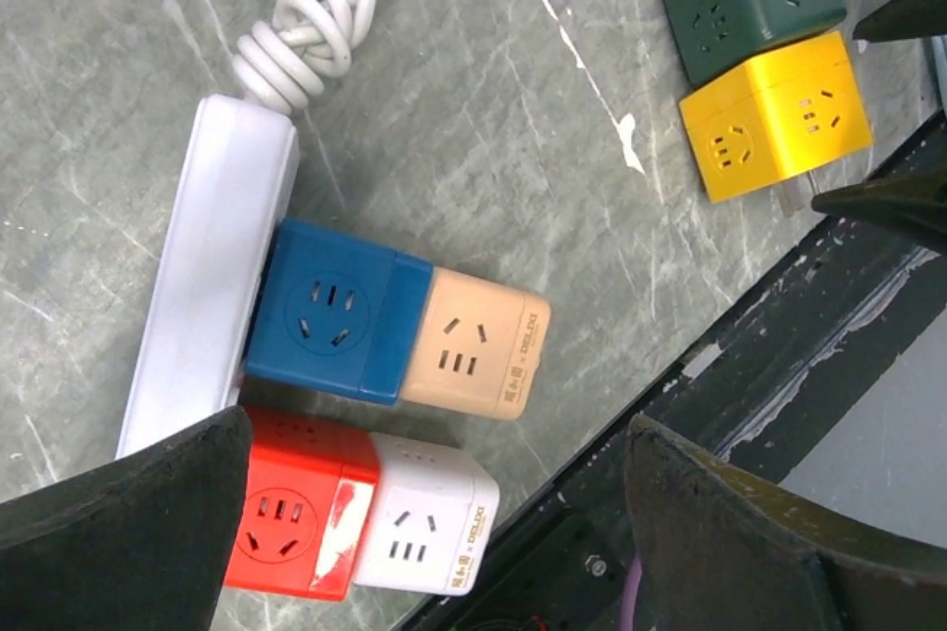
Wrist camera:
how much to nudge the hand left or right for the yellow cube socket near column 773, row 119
right by 14.9 centimetres
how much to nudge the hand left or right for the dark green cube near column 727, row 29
right by 12.9 centimetres
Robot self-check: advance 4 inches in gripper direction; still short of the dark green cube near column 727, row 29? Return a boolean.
true
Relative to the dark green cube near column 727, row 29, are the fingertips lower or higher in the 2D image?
lower
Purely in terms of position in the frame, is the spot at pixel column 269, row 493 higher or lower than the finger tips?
lower
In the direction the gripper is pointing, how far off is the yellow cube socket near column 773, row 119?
about 18.7 centimetres
